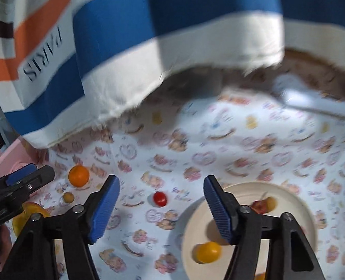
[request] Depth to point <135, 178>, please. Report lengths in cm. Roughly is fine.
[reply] 30 centimeters
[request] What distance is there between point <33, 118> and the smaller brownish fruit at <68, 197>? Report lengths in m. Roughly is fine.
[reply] 0.18 meters
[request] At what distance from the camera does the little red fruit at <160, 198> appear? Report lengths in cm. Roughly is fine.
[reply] 24 centimeters
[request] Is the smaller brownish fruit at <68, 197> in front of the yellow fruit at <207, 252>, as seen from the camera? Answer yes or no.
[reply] no
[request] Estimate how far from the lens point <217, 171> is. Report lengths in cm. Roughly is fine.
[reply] 25 centimeters
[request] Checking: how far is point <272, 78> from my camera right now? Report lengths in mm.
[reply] 236 millimeters
